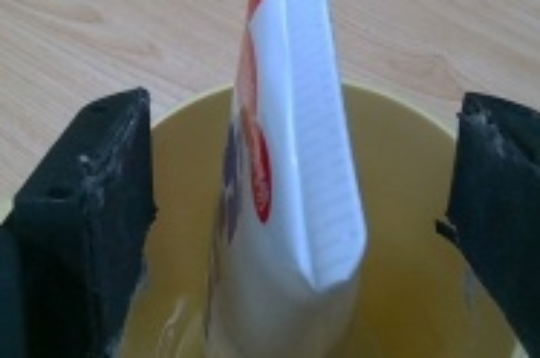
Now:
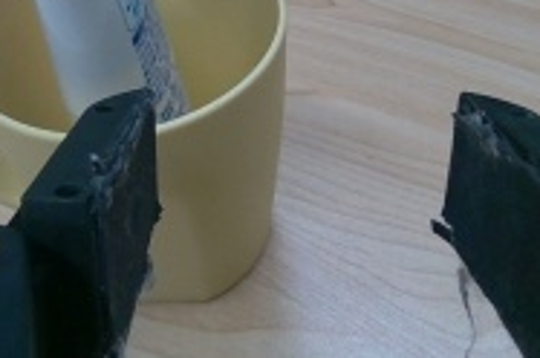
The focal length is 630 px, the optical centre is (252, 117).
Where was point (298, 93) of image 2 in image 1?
hidden
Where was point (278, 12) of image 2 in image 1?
hidden
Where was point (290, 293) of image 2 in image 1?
out of view
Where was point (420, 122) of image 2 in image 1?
out of view
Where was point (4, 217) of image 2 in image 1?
hidden
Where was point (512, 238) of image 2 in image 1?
on the gripper
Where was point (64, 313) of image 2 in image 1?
on the gripper
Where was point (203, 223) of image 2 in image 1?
out of view
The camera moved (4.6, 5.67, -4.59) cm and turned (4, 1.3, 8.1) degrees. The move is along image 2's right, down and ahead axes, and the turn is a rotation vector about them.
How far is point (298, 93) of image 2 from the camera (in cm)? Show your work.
Same point in image 1: hidden, so can't triangulate
Estimated depth ≈ 28.2 cm
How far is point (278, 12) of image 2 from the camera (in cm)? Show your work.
Same point in image 1: hidden, so can't triangulate
Estimated depth ≈ 16.5 cm
